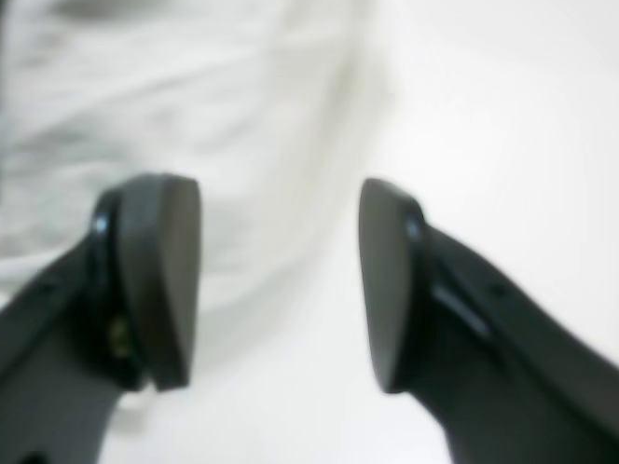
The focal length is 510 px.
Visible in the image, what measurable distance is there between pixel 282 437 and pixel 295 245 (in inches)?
3.43

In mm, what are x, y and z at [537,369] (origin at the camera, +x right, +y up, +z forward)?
(28, -17, 64)

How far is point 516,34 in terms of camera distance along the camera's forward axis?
11.15 inches

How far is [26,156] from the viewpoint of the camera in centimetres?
20.6

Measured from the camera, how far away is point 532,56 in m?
0.284

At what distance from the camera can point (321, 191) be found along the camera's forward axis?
0.803ft

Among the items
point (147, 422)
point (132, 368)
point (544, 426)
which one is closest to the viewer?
point (544, 426)

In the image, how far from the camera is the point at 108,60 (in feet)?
0.698

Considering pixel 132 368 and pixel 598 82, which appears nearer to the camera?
pixel 132 368

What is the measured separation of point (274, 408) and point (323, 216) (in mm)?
91

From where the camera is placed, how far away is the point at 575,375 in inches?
2.48

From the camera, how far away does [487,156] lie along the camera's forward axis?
26.9 cm

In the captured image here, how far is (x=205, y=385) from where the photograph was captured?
22.2 cm

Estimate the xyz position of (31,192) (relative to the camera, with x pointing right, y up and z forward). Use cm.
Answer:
(-11.7, 1.7, 20.9)

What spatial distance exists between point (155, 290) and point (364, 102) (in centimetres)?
19.5

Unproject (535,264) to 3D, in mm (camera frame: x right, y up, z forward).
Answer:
(114, -17, 266)

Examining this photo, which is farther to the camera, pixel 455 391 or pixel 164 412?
pixel 164 412

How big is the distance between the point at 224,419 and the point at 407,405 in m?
0.086

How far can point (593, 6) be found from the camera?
0.974ft

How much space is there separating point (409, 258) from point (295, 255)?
5.99 inches

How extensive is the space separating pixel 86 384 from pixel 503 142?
9.68 inches

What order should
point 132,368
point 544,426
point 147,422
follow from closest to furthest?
point 544,426, point 132,368, point 147,422

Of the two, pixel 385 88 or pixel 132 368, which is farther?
pixel 385 88
